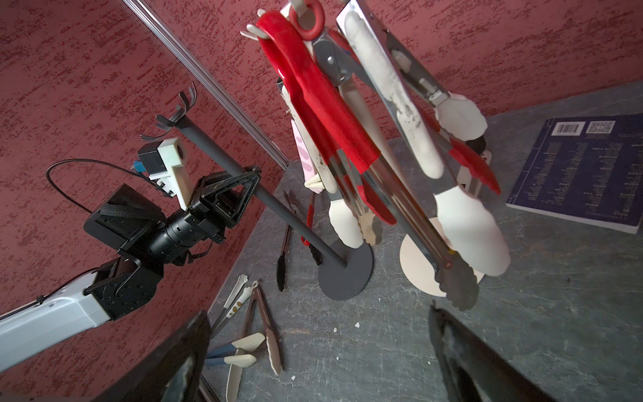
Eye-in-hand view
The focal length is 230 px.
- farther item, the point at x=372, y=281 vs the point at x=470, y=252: the point at x=372, y=281
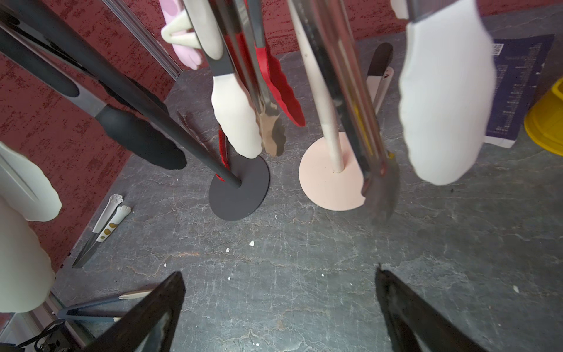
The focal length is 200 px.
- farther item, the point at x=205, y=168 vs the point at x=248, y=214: the point at x=205, y=168
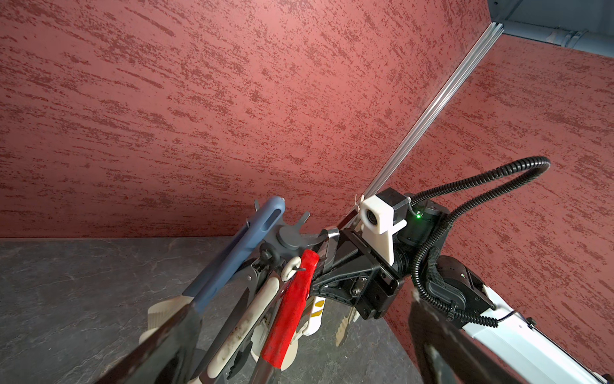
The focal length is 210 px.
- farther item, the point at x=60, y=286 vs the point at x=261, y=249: the point at x=60, y=286
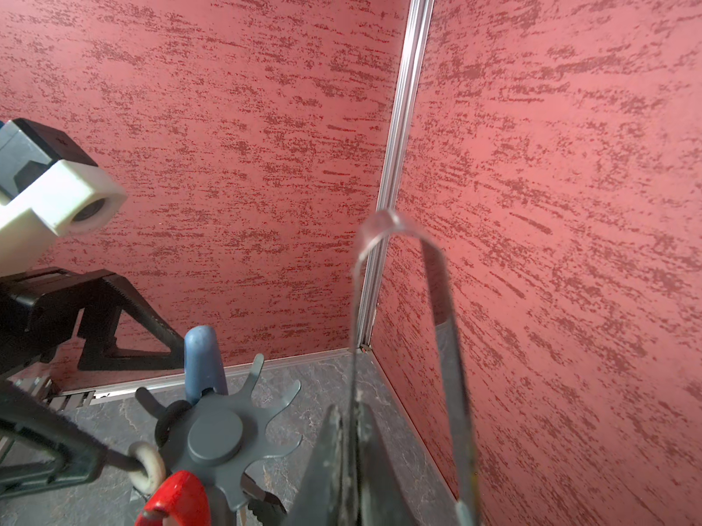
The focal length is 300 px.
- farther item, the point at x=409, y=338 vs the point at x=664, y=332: the point at x=409, y=338
